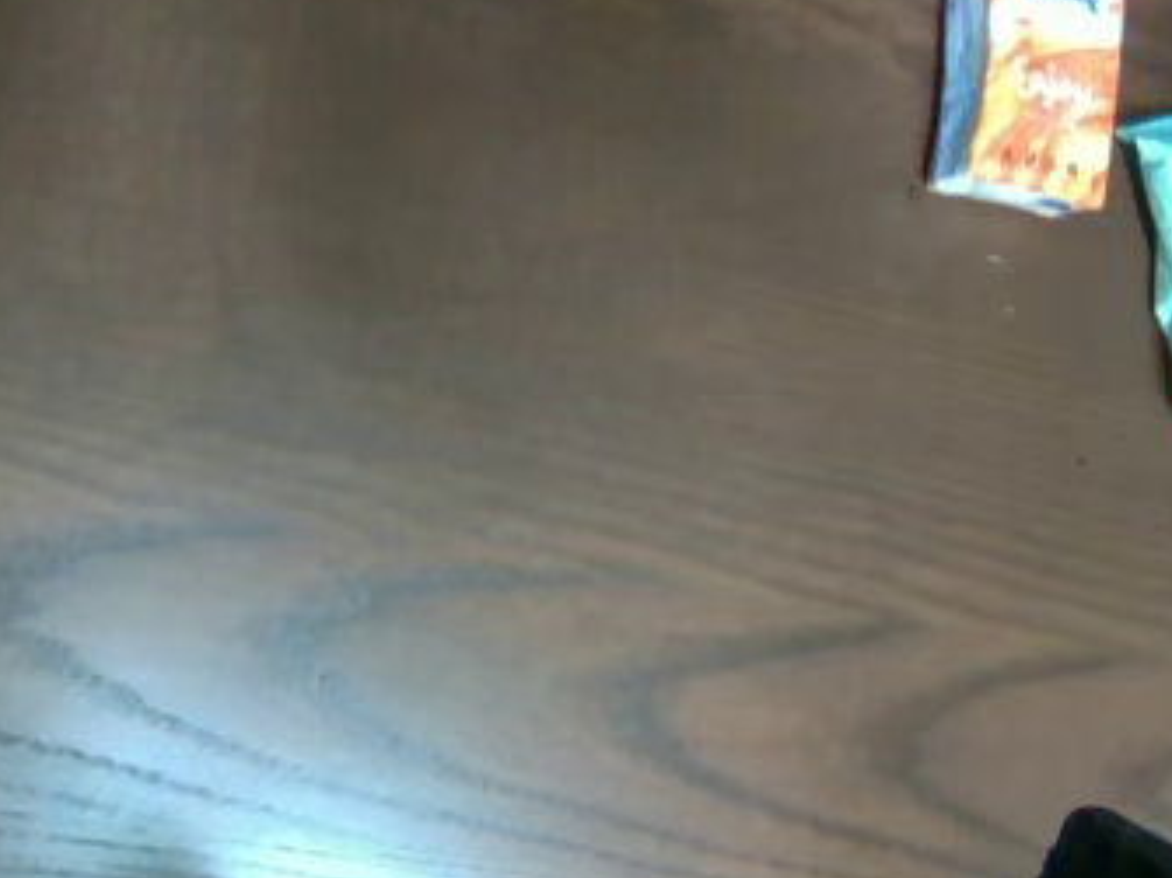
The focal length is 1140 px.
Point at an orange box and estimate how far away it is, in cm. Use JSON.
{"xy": [1037, 15], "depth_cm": 35.1}
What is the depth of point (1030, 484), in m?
0.389
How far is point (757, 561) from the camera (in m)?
0.374
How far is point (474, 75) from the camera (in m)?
0.356
